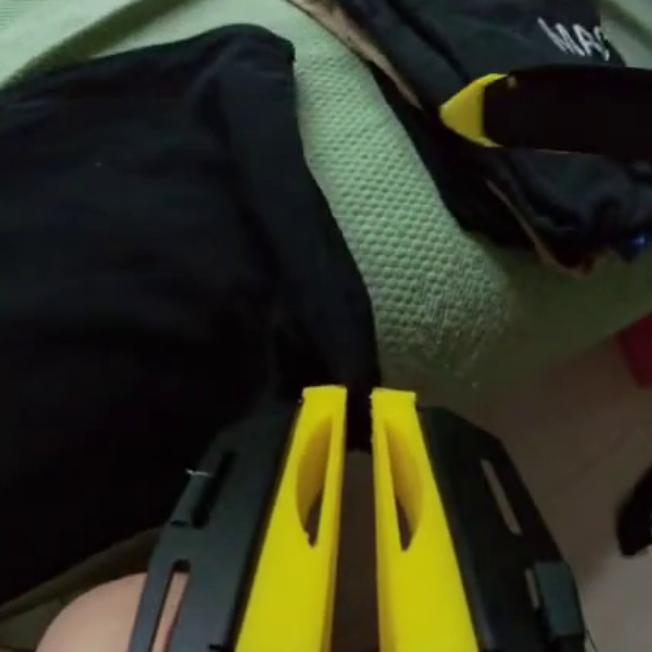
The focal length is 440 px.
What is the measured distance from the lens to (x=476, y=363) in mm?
323

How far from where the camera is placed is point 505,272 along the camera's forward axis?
1.044ft

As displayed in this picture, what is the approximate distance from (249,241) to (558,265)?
20.5cm

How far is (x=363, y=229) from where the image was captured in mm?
300

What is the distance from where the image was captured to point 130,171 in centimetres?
28.0

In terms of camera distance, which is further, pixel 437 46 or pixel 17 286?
pixel 437 46

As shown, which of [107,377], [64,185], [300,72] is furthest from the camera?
[300,72]

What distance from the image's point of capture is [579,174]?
267mm

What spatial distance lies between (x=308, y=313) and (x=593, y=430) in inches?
37.43

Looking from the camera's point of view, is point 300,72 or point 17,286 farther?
point 300,72

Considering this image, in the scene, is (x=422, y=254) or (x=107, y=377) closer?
(x=107, y=377)

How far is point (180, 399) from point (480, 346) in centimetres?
21.7

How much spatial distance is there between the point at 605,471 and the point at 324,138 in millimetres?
992

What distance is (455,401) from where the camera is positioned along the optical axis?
1.080 ft

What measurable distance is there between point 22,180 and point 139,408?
0.639ft

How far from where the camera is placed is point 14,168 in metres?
0.274

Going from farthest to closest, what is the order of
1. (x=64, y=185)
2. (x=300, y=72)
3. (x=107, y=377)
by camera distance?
(x=300, y=72)
(x=64, y=185)
(x=107, y=377)

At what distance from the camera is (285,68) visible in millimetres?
322

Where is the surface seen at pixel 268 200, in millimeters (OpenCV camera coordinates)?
(-37, -80, 276)

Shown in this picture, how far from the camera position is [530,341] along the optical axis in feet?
1.125

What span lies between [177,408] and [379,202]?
7.60 inches

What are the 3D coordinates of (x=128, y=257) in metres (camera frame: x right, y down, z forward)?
(-0.120, -0.045, 0.256)

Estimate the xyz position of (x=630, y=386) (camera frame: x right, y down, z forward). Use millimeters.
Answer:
(800, 129, 970)
